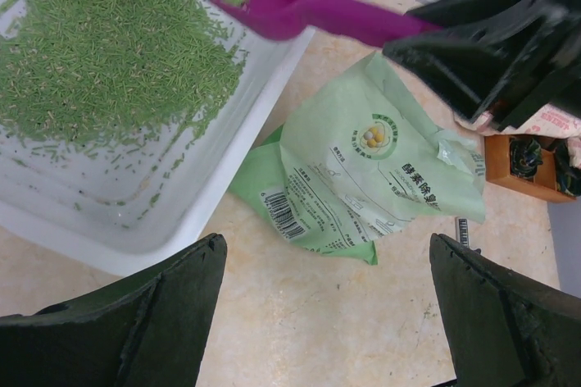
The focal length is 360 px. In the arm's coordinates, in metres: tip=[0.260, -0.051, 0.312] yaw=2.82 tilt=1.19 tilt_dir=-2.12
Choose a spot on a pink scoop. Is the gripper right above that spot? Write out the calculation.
Pink scoop: at (279, 18)
Going straight down, the gripper lands at: (200, 273)
Gap right in the picture ≈ 0.003 m
Gap up in the picture ≈ 0.178 m
Picture right, in the arm's axes = (cos(yaw), sin(yaw)) = (cos(2.82), sin(2.82)) = (-0.949, 0.316)
Picture up, in the arm's axes = (-sin(yaw), cos(yaw)) = (-0.316, -0.949)
Move = gap right · picture right + gap up · picture up = 0.003 · (-0.949, 0.316) + 0.178 · (-0.316, -0.949) = (-0.059, -0.168) m
Target = tip + move = (0.260, -0.051) + (-0.059, -0.168) = (0.201, -0.219) m
Distance to move = √((-0.059)² + (-0.168)²) = 0.178 m
Lined up (within 0.02 m)? 0.178 ≥ 0.02, so no
